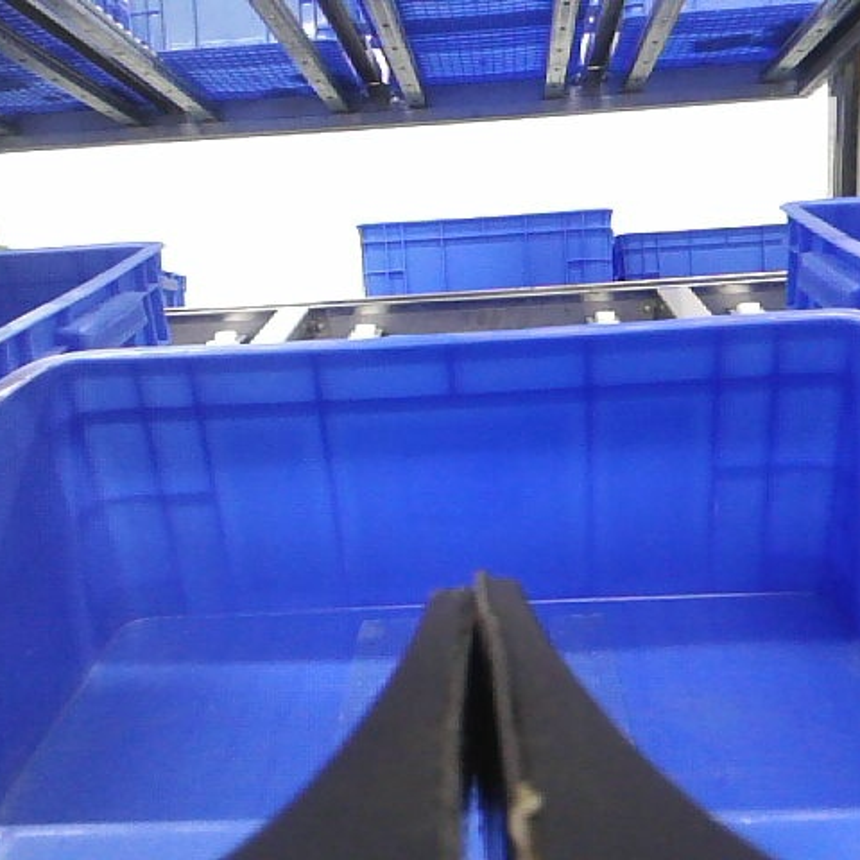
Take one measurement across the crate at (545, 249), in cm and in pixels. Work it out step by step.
Physical span ≈ 42.7 cm
Edge pixels: (363, 261), (611, 245)
Span in the image = √((611 - 363)² + (261 - 245)²) = 249 px
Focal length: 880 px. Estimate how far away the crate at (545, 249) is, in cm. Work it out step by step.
Distance from the camera = focal length · physical span / span in the image = 880 · 42.7 / 249 = 150.9 cm
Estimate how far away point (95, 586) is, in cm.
47.9
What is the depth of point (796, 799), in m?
0.36
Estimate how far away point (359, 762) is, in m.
0.07
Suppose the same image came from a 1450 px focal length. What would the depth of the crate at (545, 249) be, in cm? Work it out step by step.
Distance from the camera = focal length · physical span / span in the image = 1450 · 42.7 / 249 = 248.7 cm
